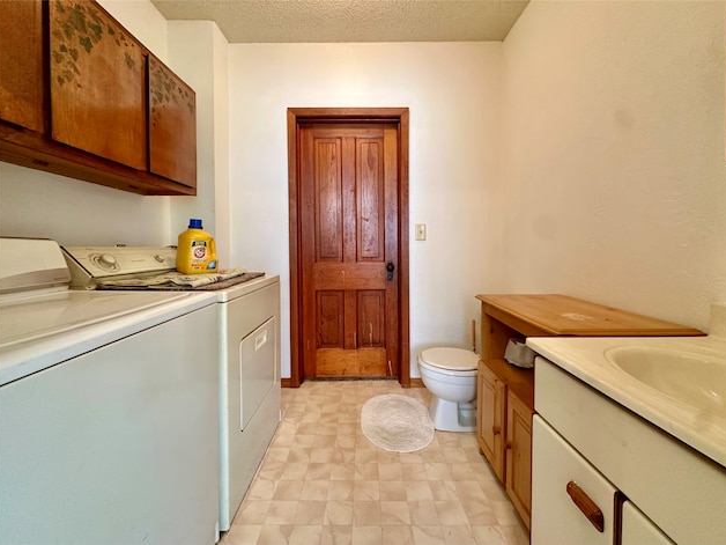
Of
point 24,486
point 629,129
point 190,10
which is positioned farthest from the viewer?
point 190,10

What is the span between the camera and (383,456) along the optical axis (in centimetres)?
147

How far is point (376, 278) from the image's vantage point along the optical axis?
2.29 m

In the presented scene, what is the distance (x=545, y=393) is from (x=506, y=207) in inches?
62.7

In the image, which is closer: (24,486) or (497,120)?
(24,486)

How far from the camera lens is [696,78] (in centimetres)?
86

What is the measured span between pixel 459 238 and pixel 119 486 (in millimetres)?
2120

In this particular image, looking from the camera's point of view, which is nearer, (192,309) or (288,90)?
(192,309)

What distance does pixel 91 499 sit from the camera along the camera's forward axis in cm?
54

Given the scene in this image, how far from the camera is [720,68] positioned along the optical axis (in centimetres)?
81

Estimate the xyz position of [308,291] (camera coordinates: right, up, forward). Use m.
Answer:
(-0.43, -0.15, 2.30)

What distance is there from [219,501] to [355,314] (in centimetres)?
144

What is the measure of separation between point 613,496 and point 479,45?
2597 millimetres

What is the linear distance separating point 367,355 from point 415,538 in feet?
4.35

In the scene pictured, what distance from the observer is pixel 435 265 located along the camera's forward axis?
2.20m

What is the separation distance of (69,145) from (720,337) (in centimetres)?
203

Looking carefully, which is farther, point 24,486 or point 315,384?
point 315,384

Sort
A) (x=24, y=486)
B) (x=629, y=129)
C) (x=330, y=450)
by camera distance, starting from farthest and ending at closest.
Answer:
(x=330, y=450)
(x=629, y=129)
(x=24, y=486)

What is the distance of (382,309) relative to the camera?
2328mm

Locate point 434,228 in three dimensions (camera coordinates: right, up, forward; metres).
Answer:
(0.53, 0.33, 2.18)

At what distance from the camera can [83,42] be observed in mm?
1013

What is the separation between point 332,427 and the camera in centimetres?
171

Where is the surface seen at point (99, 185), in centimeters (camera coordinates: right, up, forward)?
(-130, 43, 145)
